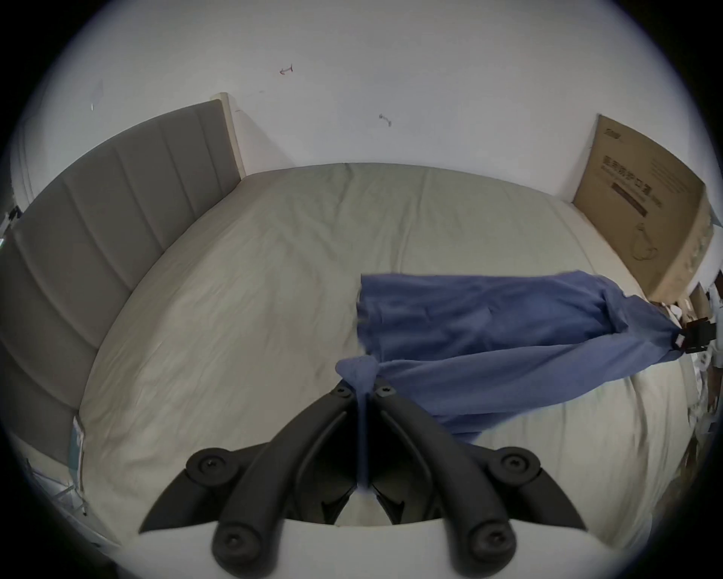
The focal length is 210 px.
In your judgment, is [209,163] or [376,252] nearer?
[376,252]

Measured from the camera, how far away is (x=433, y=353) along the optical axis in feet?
0.647

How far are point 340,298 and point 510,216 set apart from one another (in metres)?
0.479

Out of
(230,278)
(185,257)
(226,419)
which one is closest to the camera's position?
(226,419)

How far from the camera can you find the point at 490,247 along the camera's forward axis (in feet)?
1.155

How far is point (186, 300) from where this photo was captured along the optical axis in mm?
287

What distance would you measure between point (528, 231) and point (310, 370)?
1.773 feet

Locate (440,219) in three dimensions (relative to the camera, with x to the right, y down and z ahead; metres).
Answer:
(0.162, -0.147, 0.411)

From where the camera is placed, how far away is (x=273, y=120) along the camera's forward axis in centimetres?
57.7

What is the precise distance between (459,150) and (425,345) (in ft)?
2.475

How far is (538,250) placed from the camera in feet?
1.157

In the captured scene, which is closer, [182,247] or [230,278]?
[230,278]

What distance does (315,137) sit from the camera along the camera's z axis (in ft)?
2.086

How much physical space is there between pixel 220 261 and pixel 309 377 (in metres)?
0.292

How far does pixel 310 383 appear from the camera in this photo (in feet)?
0.682

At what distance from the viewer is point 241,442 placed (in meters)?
0.160

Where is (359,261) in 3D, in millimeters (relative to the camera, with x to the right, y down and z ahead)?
(-4, -45, 328)

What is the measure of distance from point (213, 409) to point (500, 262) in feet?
1.551

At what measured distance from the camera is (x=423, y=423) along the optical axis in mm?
67

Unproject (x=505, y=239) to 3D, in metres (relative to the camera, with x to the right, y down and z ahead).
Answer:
(0.297, -0.104, 0.370)

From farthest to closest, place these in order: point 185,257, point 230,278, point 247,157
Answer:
point 247,157, point 185,257, point 230,278

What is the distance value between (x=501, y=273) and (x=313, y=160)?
0.735 meters
